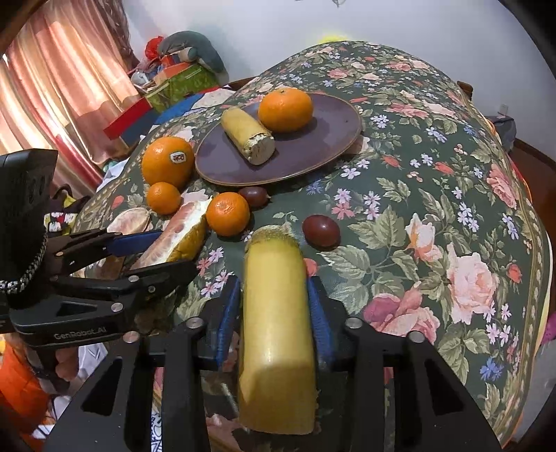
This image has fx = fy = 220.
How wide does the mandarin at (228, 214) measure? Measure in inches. 1.3 in
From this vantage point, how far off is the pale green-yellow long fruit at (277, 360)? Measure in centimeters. 8.3 cm
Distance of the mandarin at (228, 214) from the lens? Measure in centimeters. 15.4 cm
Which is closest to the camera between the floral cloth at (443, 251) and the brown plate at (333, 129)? the floral cloth
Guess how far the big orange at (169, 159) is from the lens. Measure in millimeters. 199 mm
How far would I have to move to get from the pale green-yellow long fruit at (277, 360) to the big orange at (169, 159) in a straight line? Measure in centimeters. 20.8 cm
